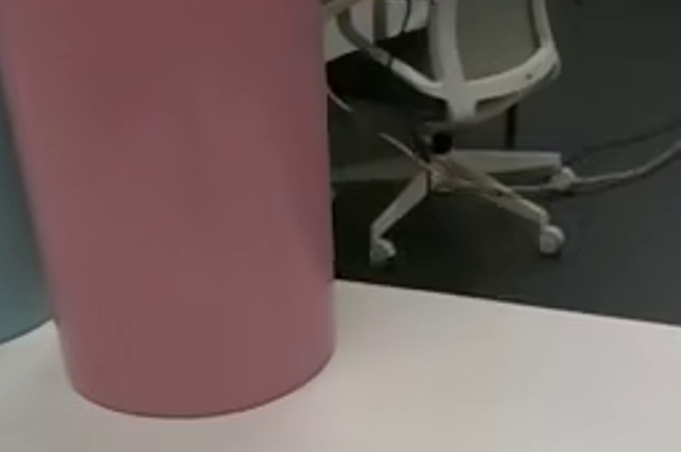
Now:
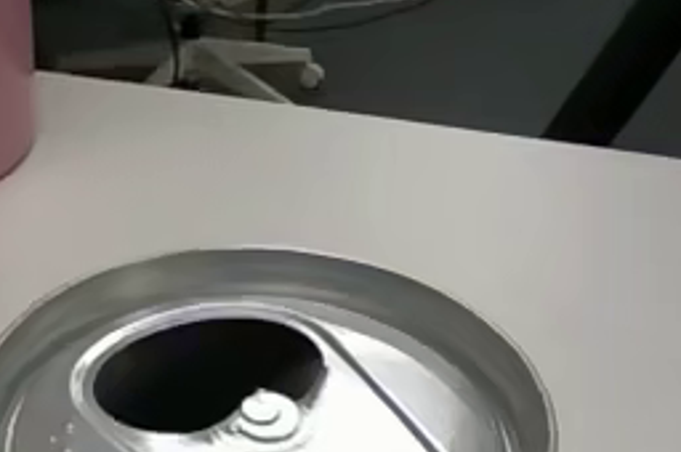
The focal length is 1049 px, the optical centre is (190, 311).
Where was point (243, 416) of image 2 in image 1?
out of view
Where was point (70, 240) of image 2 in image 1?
[366, 423]
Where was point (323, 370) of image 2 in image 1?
out of view
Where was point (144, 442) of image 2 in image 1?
out of view
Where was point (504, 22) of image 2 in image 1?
out of view
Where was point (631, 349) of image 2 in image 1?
out of view
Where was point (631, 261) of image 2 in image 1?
out of view
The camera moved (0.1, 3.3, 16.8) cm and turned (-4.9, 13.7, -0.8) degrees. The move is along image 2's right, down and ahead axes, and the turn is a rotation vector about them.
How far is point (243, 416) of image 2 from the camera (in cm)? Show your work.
Match in image 1: out of view, so can't triangulate
Estimated depth ≈ 9.6 cm
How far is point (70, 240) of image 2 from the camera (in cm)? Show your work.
Match in image 1: (366, 423)
Lens distortion: small
Corrected for the turn = (366, 423) rotated by (4.9, -13.7, 0.8) degrees = (112, 332)
Shift in y = 332 - 240 = 92 px
Pixels from centre = 332 - 311 = 21 px
Depth = (focal length * move down - pixels from centre * move ahead) / shift = (1049 * 3.3 - 21 * 16.8) / 92 = (3461.7 - 352.8) / 92 = 3108.9 / 92 = 33.8 cm
